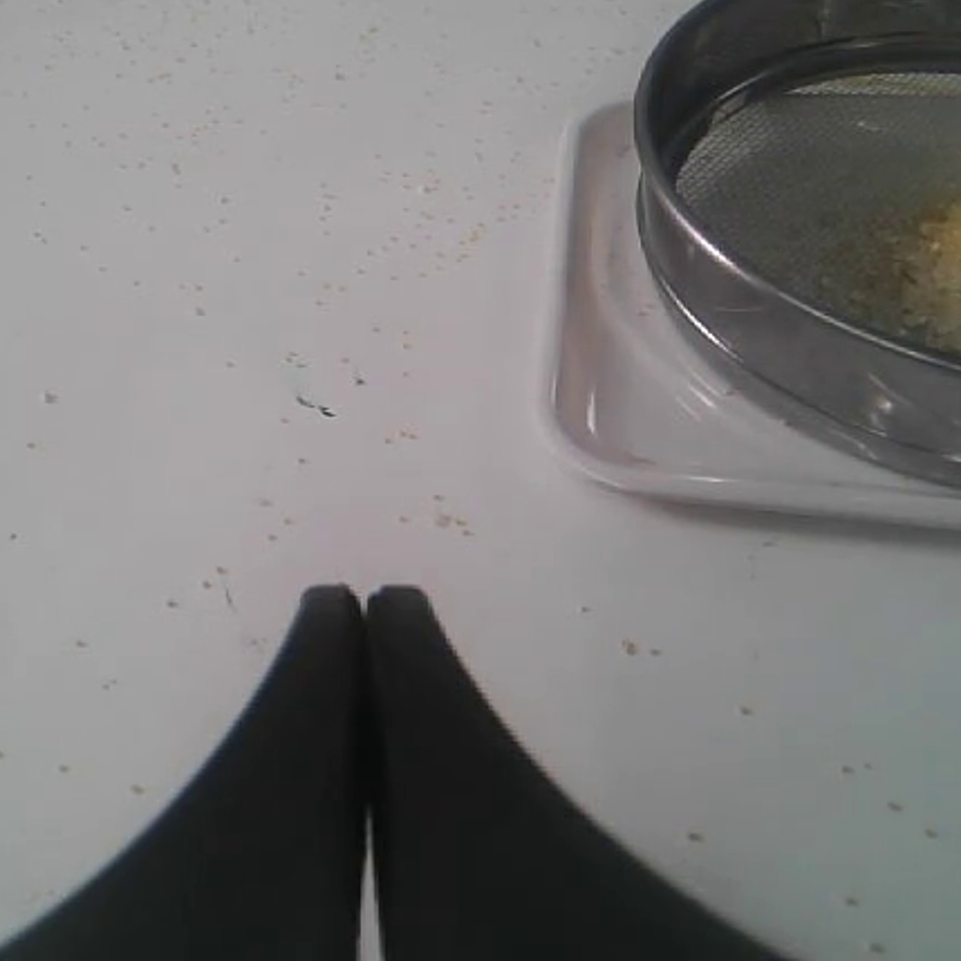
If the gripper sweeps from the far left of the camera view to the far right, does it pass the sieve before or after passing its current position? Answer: after
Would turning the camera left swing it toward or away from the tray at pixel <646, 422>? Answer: away from
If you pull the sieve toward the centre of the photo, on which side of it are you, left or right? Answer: left
